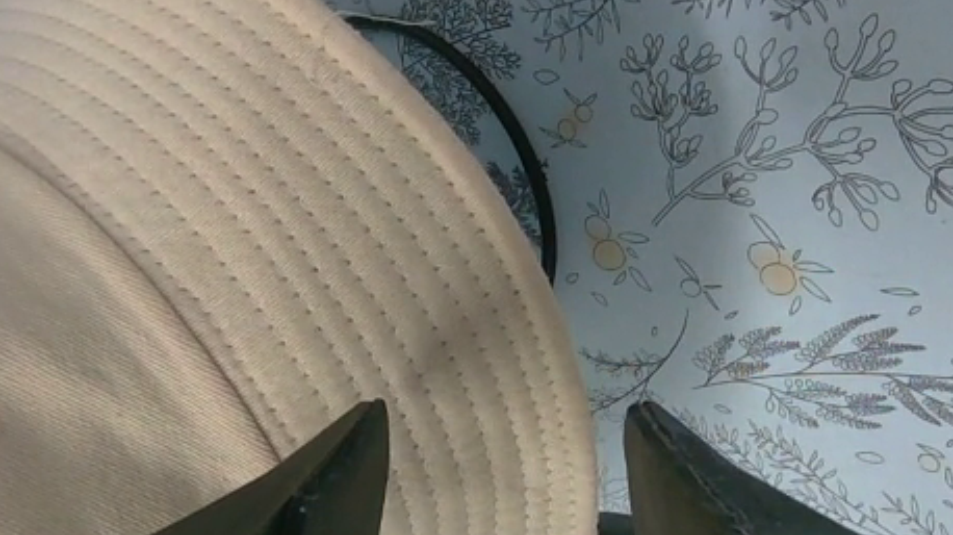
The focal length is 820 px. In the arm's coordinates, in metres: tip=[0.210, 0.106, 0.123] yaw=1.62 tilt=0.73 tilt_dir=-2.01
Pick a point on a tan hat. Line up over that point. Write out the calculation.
Tan hat: pixel (159, 227)
Spot straight below the gripper: (575, 352)
Error right in the picture ≈ -0.063 m
Error up in the picture ≈ 0.027 m
Picture right, in the arm's axes = (cos(yaw), sin(yaw)) = (cos(1.62), sin(1.62)) = (-0.049, 0.999)
Picture up, in the arm's axes = (-sin(yaw), cos(yaw)) = (-0.999, -0.049)
Move = error right * picture right + error up * picture up = -0.063 * (-0.049, 0.999) + 0.027 * (-0.999, -0.049) = (-0.024, -0.064) m
New position = tip + move = (0.210, 0.106) + (-0.024, -0.064) = (0.186, 0.042) m
Distance to move = sqrt((-0.024)^2 + (-0.064)^2) = 0.068 m
Lined up already (within 0.02 m)? 0.068 >= 0.02, so no
